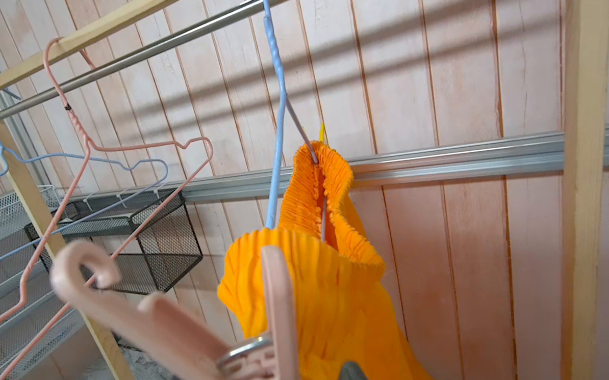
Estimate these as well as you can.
depth to the point at (3, 224): 611 millimetres.
the point at (25, 55) distance from viewpoint: 643 millimetres.
viewer distance to the point at (260, 66): 487 millimetres.
distance camera to the point at (69, 367): 791 millimetres.
